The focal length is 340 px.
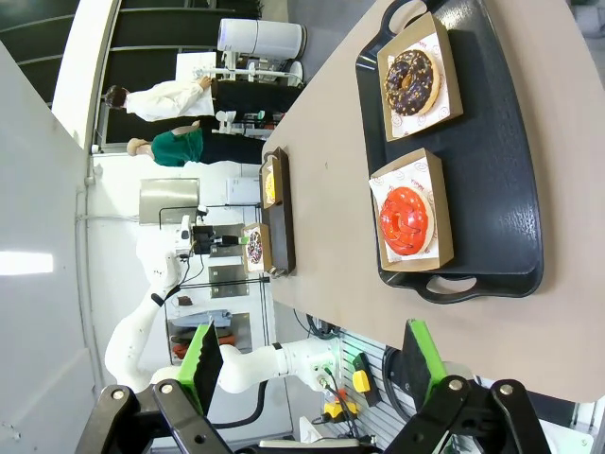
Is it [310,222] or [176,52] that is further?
[176,52]

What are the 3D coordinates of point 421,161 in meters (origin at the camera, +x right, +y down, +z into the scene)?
(0.138, -0.089, 0.394)

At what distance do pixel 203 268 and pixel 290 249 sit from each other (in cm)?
331.1

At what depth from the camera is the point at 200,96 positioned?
7.317ft

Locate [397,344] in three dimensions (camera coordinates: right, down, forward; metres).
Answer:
(0.144, 0.176, 0.517)

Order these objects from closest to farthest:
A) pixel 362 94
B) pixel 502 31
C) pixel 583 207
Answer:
1. pixel 583 207
2. pixel 502 31
3. pixel 362 94

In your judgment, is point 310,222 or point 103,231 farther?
point 103,231

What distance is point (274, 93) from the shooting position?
2.677 m

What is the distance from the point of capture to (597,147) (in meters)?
0.210

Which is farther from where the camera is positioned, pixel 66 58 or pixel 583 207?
pixel 66 58

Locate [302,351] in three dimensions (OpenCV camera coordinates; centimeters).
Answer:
(-1.3, 37.8, 107.0)

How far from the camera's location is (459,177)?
14.71 inches

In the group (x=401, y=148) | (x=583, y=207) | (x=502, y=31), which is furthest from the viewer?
(x=401, y=148)

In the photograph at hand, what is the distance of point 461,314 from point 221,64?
11.452ft

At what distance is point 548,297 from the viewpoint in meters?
0.269

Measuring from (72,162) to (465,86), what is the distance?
397.6 cm

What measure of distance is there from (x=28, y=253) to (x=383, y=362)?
9.141 feet

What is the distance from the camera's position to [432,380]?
0.095m

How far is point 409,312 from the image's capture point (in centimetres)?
48.6

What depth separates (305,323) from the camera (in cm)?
116.0

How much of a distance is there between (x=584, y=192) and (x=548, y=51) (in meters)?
0.139

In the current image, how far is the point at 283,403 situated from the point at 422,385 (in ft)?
15.058

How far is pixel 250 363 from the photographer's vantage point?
1.009 m
